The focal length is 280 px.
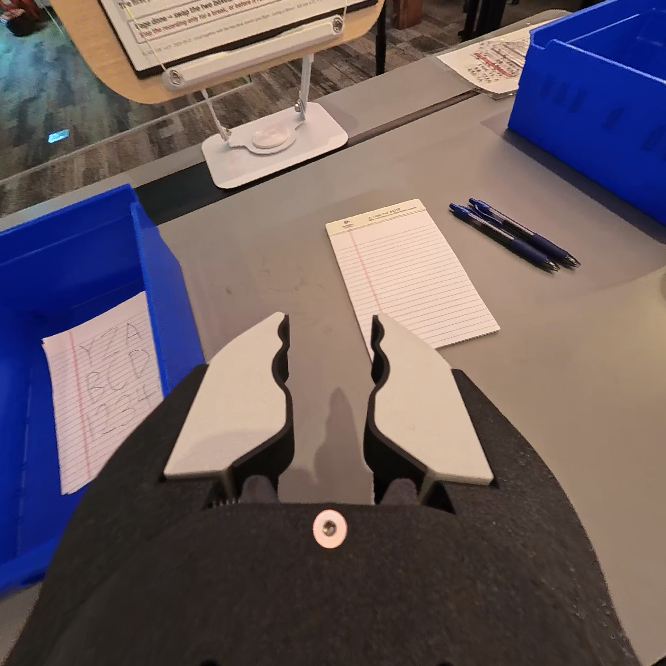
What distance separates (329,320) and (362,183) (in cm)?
22.7

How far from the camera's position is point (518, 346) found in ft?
0.86

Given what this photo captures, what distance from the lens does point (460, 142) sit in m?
0.41

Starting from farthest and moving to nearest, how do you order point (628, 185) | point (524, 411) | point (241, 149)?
point (241, 149)
point (628, 185)
point (524, 411)

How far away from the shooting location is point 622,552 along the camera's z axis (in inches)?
7.40

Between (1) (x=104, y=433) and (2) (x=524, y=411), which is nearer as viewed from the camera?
(2) (x=524, y=411)

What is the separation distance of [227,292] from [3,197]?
2.83 meters

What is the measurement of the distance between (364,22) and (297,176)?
18.5 centimetres

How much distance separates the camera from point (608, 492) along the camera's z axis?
204 mm

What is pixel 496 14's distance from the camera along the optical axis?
172.3cm

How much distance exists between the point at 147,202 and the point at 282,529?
1.763 feet

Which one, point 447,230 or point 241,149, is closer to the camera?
point 447,230

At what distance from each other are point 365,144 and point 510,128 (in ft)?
0.70

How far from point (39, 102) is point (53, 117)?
517 mm

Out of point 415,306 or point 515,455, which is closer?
point 515,455

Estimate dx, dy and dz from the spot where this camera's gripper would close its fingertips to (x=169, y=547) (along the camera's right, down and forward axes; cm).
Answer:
(-2.6, 4.4, -9.8)

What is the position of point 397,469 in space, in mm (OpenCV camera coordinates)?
(16, 33, 69)

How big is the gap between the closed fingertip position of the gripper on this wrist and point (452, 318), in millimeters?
183

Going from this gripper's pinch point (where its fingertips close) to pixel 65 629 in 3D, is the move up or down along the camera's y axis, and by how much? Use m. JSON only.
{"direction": "down", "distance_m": 0.051}

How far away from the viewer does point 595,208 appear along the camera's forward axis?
326 mm

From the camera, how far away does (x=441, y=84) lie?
0.50 m

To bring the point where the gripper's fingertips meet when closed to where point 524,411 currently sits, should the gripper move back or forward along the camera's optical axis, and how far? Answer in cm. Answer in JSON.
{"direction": "forward", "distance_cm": 9.1}

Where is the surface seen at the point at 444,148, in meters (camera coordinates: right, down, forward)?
(0.165, -0.273, 0.413)

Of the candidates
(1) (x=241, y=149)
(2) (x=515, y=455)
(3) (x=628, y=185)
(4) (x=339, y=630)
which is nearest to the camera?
(4) (x=339, y=630)

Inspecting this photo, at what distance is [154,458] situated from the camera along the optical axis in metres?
0.06

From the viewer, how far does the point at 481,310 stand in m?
0.28

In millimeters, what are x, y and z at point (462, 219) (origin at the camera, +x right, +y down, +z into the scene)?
(160, -140, 344)
